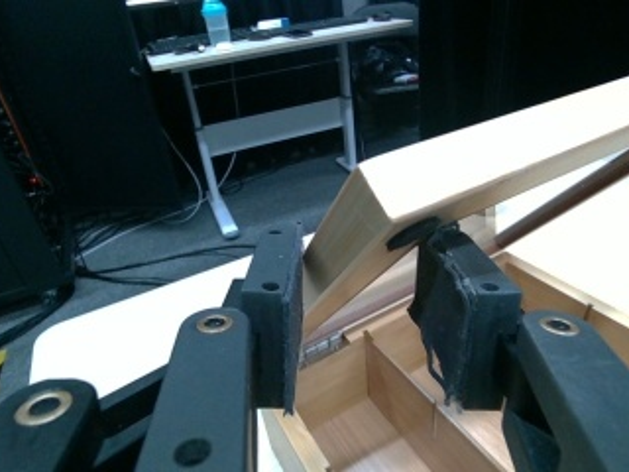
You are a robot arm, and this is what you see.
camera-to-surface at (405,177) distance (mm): 78
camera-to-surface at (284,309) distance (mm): 75
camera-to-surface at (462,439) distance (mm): 231
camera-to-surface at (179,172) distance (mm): 2114
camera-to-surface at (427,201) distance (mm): 77
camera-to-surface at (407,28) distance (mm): 1925
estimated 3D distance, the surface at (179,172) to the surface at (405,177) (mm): 2168
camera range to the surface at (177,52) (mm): 1620
